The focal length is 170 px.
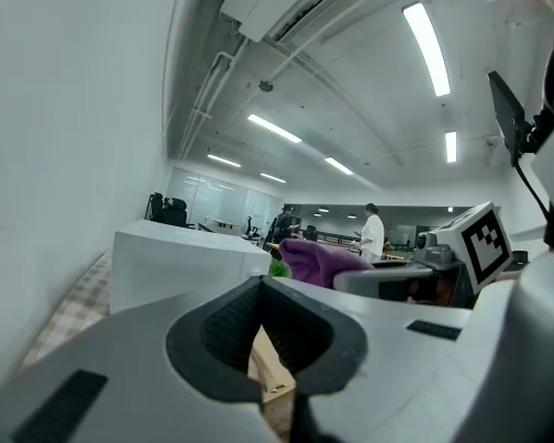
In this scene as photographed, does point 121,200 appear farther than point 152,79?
Yes

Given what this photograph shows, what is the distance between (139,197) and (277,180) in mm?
4715

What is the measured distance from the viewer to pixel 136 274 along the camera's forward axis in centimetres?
33.5

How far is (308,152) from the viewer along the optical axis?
491.2 centimetres

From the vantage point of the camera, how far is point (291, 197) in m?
6.074

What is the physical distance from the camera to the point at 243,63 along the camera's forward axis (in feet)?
6.596

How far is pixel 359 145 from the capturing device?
3.900 meters

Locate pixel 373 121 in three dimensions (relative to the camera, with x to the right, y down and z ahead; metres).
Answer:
(2.025, -1.956, 2.811)

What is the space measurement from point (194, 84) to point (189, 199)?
347.2cm

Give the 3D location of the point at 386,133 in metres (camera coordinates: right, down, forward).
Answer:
(2.464, -1.832, 3.039)

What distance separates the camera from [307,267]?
20.6 centimetres

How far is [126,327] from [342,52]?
288.8cm

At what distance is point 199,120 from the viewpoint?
2.665 meters

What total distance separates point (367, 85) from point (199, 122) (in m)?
3.145

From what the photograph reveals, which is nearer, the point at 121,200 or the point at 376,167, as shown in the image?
the point at 121,200

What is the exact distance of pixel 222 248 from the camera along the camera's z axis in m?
0.460

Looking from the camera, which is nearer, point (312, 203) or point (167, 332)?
point (167, 332)

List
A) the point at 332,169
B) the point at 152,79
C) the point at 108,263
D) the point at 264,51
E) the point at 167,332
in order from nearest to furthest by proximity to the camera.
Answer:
the point at 167,332
the point at 108,263
the point at 152,79
the point at 264,51
the point at 332,169

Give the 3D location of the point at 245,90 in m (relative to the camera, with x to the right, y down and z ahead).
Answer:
(-0.582, -2.642, 2.693)

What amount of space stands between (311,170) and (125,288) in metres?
6.141

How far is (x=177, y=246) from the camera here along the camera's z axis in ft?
1.274

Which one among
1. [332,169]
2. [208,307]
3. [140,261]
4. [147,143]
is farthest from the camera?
[332,169]

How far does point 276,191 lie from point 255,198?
2.718 feet
